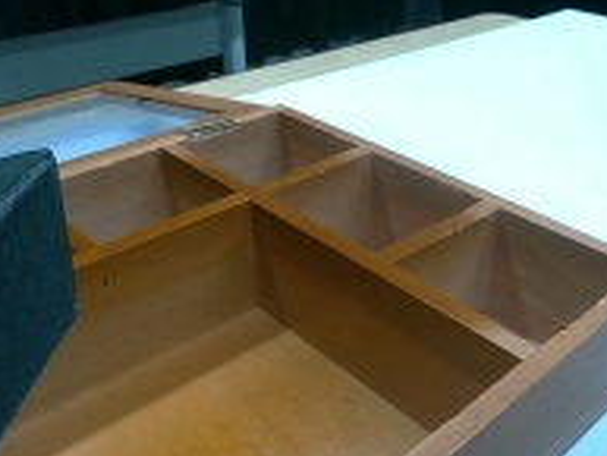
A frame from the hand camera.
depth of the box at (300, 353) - 253 millimeters
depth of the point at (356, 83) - 519 millimeters
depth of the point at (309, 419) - 226 millimeters
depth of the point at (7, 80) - 1768 millimeters
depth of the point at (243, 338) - 263 millimeters
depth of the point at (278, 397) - 235 millimeters
